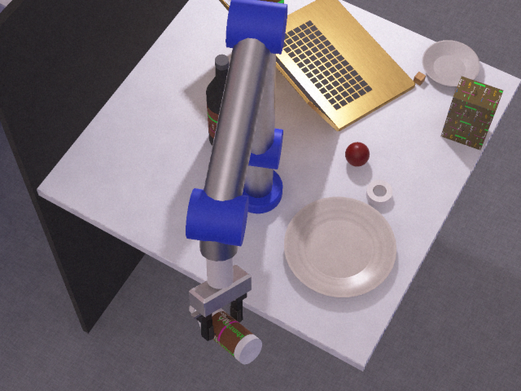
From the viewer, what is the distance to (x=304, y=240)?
7.112ft

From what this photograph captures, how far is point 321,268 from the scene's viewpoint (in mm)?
2138

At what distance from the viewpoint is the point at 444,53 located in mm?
2436

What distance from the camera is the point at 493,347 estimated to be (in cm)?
298.4

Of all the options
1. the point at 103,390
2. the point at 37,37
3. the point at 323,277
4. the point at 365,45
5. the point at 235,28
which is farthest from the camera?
the point at 103,390

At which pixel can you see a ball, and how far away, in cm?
(357, 154), 222.9 cm

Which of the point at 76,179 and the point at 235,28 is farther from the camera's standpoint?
the point at 76,179

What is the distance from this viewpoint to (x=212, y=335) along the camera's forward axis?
176.4 cm

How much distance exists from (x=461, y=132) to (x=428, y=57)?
0.825 feet

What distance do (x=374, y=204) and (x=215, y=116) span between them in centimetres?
41.6

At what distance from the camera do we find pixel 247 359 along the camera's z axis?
1750 mm

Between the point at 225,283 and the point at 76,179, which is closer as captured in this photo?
the point at 225,283

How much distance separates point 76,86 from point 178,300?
105.8 centimetres

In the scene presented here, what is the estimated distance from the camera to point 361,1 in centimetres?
367.0

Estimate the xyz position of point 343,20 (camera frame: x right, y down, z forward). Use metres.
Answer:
(0.212, -0.449, 2.478)

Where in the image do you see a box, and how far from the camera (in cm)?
[471,112], 219.7 cm

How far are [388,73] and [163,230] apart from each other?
69.4 cm

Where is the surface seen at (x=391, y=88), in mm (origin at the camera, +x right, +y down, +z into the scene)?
(324, -264, 2374)

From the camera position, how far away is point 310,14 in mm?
2487
